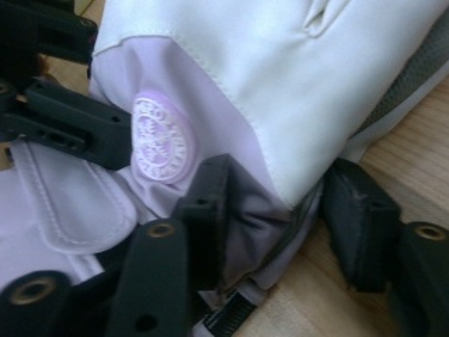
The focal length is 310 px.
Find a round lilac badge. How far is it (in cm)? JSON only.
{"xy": [163, 135], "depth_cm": 8.7}
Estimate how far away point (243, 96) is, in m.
0.082
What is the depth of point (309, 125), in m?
0.078
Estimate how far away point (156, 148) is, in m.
0.089
